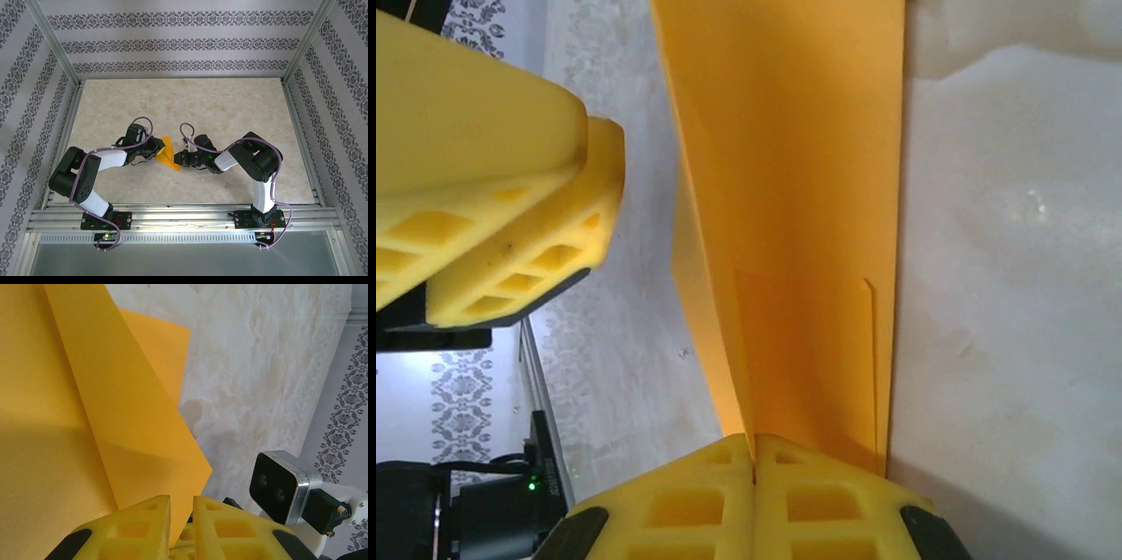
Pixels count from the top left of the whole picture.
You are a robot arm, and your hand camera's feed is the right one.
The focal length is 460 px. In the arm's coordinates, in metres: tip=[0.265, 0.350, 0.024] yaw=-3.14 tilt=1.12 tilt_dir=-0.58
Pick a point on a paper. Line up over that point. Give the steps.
Paper: at (809, 234)
Where the gripper would land: (806, 448)
Gap right in the image ~ 0.004 m
Gap up in the image ~ 0.047 m
Image right, in the arm's axes = (cos(yaw), sin(yaw)) = (cos(-3.14), sin(-3.14)) = (-1.000, -0.002)
Image up, in the arm's axes = (-sin(yaw), cos(yaw)) = (0.002, -1.000)
Move = gap right * image right + gap up * image up = 0.004 * (-1.000, -0.002) + 0.047 * (0.002, -1.000) = (-0.004, -0.047) m
New position = tip + move = (0.265, 0.350) + (-0.004, -0.047) = (0.261, 0.303) m
Length of the move = sqrt((-0.004)**2 + (-0.047)**2) = 0.047 m
Already lined up (within 0.02 m)? 0.047 >= 0.02, so no
